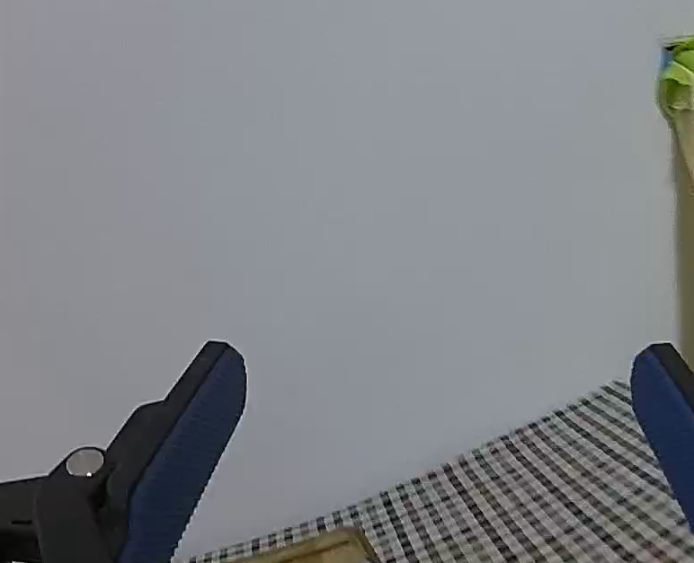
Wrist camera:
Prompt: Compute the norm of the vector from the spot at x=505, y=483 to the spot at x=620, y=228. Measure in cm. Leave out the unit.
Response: 25.3

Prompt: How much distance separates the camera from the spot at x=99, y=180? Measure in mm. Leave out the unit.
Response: 373

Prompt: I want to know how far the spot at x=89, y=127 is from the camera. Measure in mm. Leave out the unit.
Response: 365

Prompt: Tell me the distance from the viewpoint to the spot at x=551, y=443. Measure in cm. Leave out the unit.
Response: 41.1

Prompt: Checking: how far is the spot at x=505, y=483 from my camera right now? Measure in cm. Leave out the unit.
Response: 37.9

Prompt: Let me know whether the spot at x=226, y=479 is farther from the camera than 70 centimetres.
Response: no

